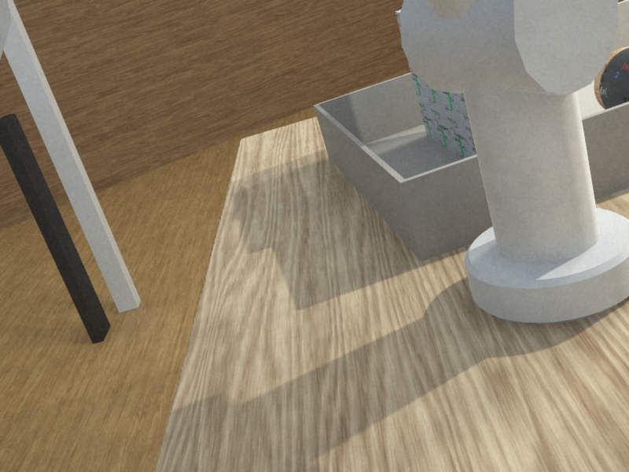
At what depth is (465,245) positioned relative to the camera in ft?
2.19

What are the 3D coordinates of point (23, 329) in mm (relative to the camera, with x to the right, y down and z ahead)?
(-992, 318, 2595)

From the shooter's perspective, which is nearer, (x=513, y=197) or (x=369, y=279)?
(x=513, y=197)

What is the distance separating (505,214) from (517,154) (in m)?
0.05

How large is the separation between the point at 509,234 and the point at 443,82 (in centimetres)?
11.4

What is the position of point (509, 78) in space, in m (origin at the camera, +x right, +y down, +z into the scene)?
(0.118, -0.096, 0.461)

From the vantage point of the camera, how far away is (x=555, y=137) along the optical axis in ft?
1.61

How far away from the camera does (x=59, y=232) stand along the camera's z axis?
7.255 ft

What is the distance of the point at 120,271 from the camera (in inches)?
95.20

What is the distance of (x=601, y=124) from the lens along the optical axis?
2.141 feet

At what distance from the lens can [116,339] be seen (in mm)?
2303

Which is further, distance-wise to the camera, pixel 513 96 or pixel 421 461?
pixel 513 96

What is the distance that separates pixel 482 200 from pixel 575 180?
6.02 inches

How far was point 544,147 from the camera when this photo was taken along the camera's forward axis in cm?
49.1

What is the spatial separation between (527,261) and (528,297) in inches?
1.18

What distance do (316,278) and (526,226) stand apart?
231 mm

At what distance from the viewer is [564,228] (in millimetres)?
513

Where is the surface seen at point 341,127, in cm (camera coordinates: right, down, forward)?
(3.1, -12.3, 86.1)

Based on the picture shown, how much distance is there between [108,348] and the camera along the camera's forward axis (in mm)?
2263

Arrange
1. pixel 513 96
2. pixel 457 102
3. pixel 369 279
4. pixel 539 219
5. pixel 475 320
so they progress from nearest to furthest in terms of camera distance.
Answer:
1. pixel 513 96
2. pixel 539 219
3. pixel 475 320
4. pixel 369 279
5. pixel 457 102

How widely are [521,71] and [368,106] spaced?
1.897 feet

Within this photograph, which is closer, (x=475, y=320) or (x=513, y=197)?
(x=513, y=197)

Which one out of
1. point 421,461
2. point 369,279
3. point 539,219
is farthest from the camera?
point 369,279
